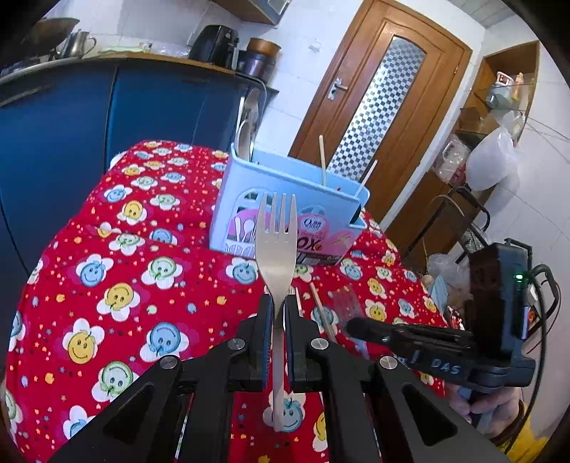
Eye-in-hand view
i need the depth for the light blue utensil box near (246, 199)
Looks like 8.3 inches.

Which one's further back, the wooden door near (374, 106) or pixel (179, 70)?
The wooden door near (374, 106) is further.

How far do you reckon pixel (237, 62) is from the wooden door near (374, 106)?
I'd say 37.9 inches.

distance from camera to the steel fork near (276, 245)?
The camera is 5.1 inches from the steel fork near (276, 245).

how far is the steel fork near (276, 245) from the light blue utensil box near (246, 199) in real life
approx 3.8 inches

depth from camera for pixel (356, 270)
It's about 12.3 inches away.

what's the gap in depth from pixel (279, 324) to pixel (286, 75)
Something like 44.4 inches.

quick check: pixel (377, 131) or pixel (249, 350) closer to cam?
It's pixel (249, 350).

